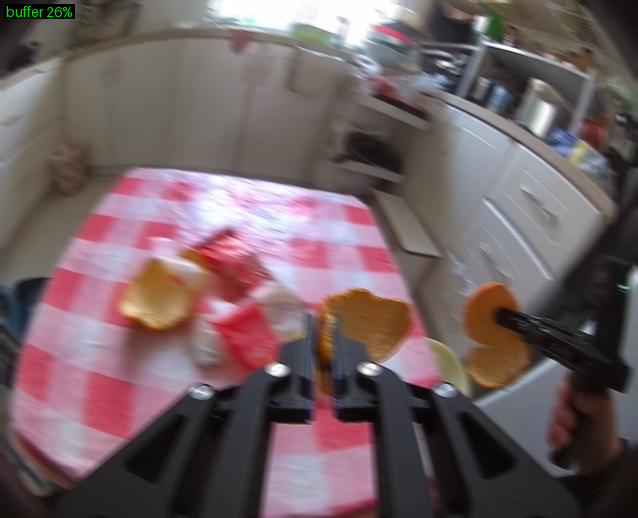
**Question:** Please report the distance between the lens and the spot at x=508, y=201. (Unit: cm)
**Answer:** 54 cm

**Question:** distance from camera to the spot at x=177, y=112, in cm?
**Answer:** 85 cm

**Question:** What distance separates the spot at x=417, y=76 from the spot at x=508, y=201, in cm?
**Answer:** 66 cm

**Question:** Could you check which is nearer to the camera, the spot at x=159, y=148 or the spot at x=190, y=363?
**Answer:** the spot at x=190, y=363

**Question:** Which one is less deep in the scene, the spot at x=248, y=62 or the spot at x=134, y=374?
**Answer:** the spot at x=134, y=374

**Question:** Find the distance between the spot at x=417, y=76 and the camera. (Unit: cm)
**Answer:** 76 cm

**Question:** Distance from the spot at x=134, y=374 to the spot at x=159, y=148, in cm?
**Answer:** 120 cm

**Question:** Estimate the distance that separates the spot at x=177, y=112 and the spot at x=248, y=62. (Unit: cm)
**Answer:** 39 cm

